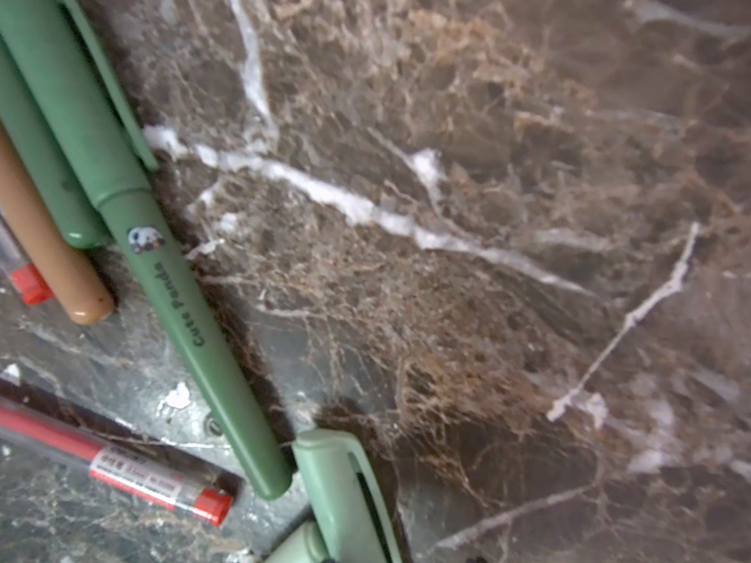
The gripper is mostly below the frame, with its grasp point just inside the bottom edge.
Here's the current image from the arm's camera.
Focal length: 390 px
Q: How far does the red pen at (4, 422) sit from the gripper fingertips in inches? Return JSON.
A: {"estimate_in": 4.7}
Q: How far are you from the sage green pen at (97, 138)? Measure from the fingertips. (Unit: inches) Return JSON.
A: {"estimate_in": 4.6}
